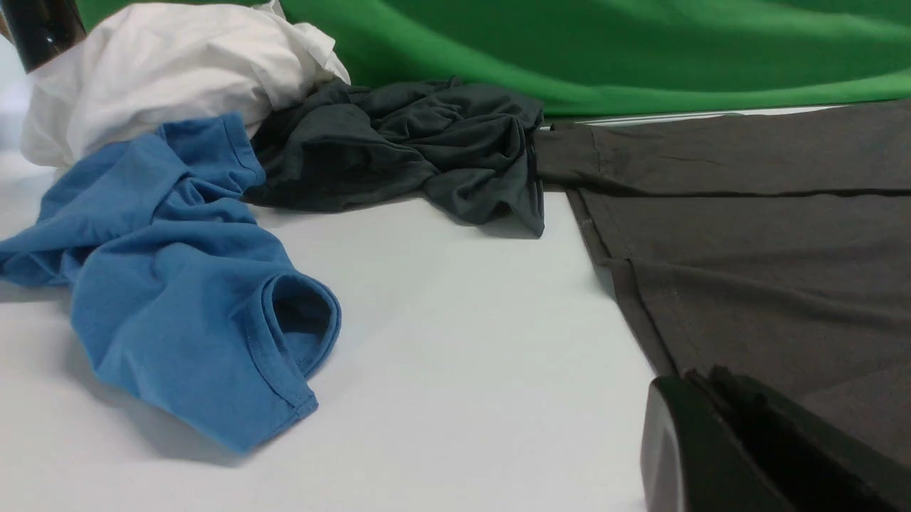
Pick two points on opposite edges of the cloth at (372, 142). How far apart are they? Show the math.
Real span ≈ 22.8 cm
Endpoints: (259, 130), (534, 161)
Apparent span = √((534 − 259)² + (161 − 130)²) = 277 px
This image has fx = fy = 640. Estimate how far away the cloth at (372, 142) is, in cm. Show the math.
Depth = focal length × real span ÷ apparent span = 640 × 22.8 ÷ 277 = 52.7 cm
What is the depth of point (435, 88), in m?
0.577
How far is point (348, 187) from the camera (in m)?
0.502
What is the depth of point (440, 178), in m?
0.508
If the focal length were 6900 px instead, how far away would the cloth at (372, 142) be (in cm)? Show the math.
Depth = focal length × real span ÷ apparent span = 6900 × 22.8 ÷ 277 = 567.9 cm
